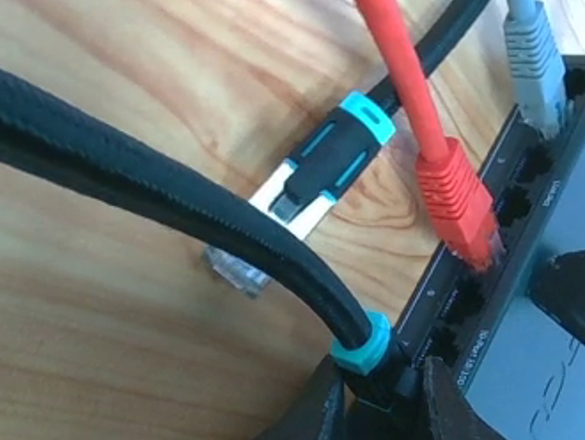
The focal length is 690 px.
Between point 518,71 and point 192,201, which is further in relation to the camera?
point 518,71

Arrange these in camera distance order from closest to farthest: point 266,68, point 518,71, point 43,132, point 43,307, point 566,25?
point 43,132, point 43,307, point 266,68, point 518,71, point 566,25

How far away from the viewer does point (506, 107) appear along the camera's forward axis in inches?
7.50

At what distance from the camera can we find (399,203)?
160 millimetres

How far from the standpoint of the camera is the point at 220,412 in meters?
0.128

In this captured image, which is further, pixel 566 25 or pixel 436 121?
pixel 566 25

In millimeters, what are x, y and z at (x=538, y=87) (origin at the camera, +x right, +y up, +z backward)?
(60, 33, -167)

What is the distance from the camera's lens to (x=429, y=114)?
5.46 inches

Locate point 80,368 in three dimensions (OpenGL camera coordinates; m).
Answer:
(-0.031, -0.022, -0.106)

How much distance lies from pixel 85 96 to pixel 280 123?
1.49 inches

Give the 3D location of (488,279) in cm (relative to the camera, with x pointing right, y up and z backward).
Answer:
(4.7, -1.4, -16.0)

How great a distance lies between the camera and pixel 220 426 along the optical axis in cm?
12.9

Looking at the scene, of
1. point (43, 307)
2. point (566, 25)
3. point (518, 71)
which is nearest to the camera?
point (43, 307)

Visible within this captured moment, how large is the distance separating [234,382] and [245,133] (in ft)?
0.149

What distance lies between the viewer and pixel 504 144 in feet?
0.603

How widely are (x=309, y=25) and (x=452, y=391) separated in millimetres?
72

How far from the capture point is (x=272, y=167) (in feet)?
0.425

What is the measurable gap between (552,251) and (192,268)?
0.094 meters

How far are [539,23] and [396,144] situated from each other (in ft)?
0.150

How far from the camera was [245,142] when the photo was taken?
124 millimetres

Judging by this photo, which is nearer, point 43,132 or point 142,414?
point 43,132

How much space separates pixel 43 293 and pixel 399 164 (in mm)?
85

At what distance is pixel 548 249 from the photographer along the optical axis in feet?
0.540
